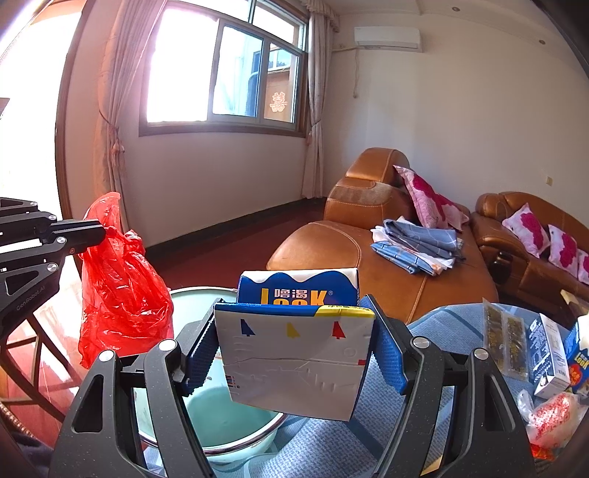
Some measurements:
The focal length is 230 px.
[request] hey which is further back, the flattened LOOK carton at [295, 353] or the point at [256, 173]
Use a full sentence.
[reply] Seen from the camera, of the flattened LOOK carton at [295, 353] and the point at [256, 173] the further one is the point at [256, 173].
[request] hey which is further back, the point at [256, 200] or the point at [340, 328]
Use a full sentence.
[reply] Seen from the camera, of the point at [256, 200] and the point at [340, 328] the further one is the point at [256, 200].
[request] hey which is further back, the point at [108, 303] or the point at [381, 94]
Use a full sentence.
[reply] Seen from the camera, of the point at [108, 303] and the point at [381, 94] the further one is the point at [381, 94].
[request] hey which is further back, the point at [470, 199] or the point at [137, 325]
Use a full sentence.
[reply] Seen from the camera, of the point at [470, 199] and the point at [137, 325] the further one is the point at [470, 199].
